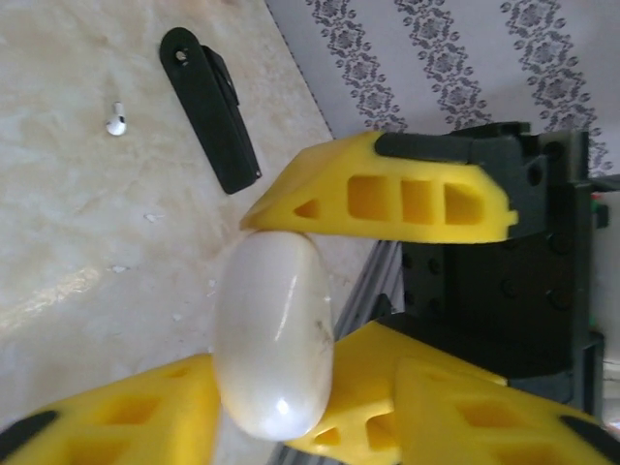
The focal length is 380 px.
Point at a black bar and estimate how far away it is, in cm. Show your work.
Pixel: (209, 106)
Opposite edges: (176, 28), (251, 184)
Apparent size = sqrt((251 - 176)**2 + (184 - 28)**2) = 173 px
True size ~ 15.6 cm
Depth = focal length * true size / apparent size = 380 * 15.6 / 173 = 34.3 cm
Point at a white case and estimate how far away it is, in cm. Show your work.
Pixel: (273, 334)
Opposite edges: (273, 232), (273, 441)
Apparent size = 441 - 232 = 209 px
True size ~ 4.4 cm
Depth = focal length * true size / apparent size = 380 * 4.4 / 209 = 8.0 cm
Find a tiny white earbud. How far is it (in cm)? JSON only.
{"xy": [116, 118], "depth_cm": 27.9}
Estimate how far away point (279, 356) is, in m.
0.073
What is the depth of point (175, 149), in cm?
33.7
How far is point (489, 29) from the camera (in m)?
0.596
